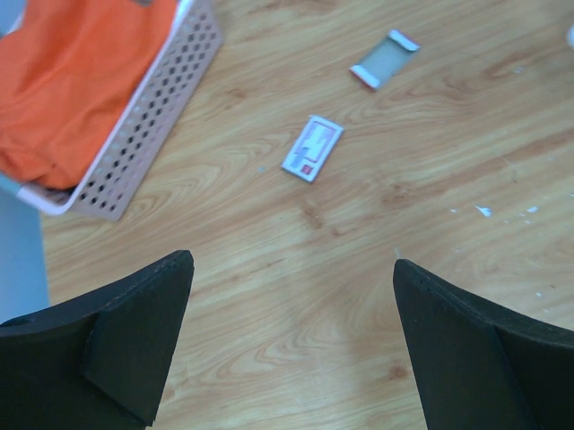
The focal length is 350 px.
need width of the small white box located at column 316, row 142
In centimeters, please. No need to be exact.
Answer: 4 centimeters
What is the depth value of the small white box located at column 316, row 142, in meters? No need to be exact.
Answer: 0.37 meters
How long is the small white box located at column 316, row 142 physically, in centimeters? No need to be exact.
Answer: 7 centimeters
